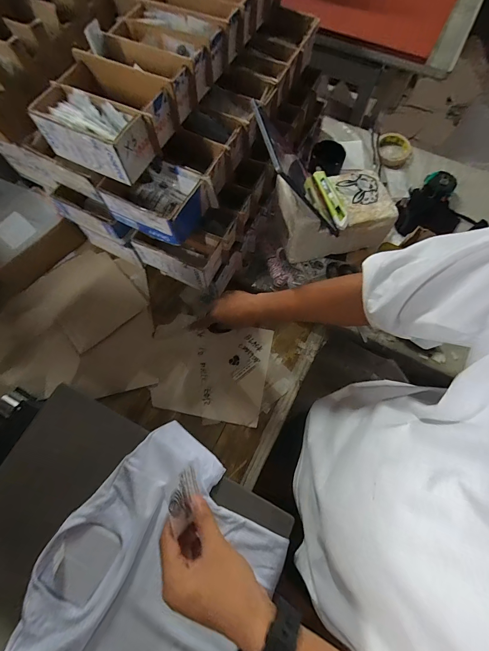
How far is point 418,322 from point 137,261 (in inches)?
23.37

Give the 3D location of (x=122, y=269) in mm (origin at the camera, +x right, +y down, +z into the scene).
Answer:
(-301, -139, 747)

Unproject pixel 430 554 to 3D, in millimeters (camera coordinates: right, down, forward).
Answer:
(133, 164, 217)

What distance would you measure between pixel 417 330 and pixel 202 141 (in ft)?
1.573

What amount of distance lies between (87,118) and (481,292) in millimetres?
565

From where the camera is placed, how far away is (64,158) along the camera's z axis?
521 mm

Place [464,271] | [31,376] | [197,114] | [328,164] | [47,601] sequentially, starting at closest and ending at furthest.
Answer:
1. [464,271]
2. [47,601]
3. [197,114]
4. [31,376]
5. [328,164]

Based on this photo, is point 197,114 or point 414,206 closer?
point 197,114

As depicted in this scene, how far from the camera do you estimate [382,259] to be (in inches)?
14.43

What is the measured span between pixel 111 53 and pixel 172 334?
51.4cm

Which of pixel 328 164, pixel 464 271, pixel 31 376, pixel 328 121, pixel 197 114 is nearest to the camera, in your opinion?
pixel 464 271

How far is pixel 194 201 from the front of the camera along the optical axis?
0.550 metres

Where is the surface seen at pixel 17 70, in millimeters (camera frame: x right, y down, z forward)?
(-380, -427, 509)

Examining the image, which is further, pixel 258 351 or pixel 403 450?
pixel 258 351

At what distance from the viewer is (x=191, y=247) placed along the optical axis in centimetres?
60.9

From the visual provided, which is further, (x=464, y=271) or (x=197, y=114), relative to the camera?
(x=197, y=114)

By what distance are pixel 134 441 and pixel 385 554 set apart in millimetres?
394

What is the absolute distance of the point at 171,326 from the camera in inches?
27.15

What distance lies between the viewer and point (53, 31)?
21.36 inches

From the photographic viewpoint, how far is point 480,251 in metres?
0.254

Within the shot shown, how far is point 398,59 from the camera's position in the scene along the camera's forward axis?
0.837m

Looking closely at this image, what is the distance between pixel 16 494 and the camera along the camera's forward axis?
468 millimetres

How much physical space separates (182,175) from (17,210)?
1.571 feet
